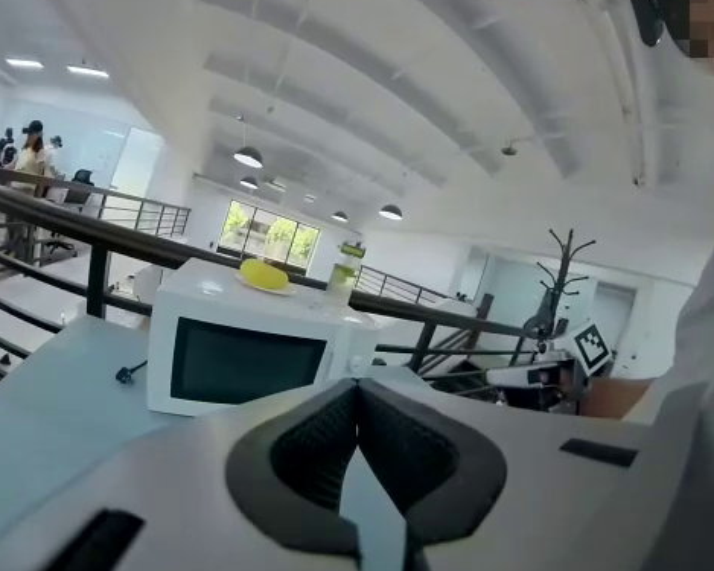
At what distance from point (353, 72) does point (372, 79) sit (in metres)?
0.403

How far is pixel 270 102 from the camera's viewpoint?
137.94 inches

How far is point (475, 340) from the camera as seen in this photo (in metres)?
3.957

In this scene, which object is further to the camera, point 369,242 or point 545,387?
point 369,242

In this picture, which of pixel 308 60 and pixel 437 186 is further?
pixel 437 186

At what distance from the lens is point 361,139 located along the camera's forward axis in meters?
4.108

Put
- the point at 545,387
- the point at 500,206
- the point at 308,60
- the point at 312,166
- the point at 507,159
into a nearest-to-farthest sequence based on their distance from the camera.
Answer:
the point at 545,387 → the point at 308,60 → the point at 507,159 → the point at 500,206 → the point at 312,166

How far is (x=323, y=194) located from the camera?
21.507ft

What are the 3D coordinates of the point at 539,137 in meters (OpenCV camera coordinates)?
(2.238, -1.749, 2.039)

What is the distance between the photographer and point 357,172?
5.483 meters

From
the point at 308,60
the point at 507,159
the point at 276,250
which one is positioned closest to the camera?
the point at 308,60

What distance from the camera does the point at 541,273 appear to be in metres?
4.370

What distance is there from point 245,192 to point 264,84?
3416 millimetres

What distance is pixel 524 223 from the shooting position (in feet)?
11.810

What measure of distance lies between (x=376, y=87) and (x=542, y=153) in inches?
110.73

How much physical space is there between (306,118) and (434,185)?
3323 millimetres

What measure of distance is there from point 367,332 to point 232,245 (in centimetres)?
685.5

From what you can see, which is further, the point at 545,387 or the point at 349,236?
the point at 349,236

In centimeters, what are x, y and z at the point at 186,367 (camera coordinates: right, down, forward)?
(-29.0, 14.6, 33.2)

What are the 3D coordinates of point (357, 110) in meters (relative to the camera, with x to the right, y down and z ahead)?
(0.012, -3.184, 3.524)

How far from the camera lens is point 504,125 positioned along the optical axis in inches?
103.32

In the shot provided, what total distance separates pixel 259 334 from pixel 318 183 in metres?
6.825

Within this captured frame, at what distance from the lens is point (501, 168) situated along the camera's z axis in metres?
3.795
